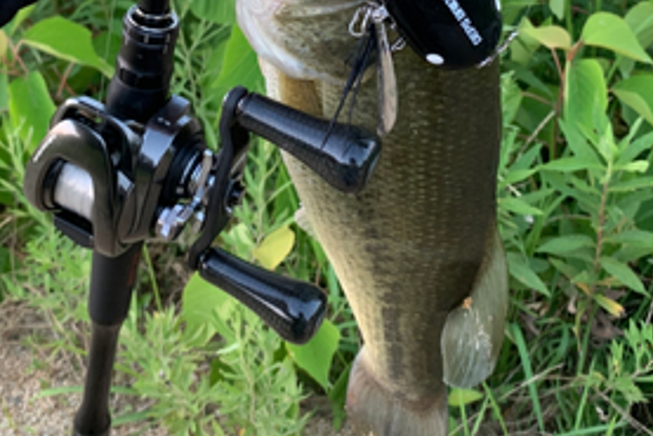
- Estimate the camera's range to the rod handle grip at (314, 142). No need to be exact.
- around 421 millimeters
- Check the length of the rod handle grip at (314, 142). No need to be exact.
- around 56 millimeters
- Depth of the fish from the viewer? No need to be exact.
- around 529 millimeters
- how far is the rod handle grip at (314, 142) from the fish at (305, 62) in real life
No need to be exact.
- around 112 millimeters
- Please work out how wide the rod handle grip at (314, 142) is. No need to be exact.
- around 18 millimeters
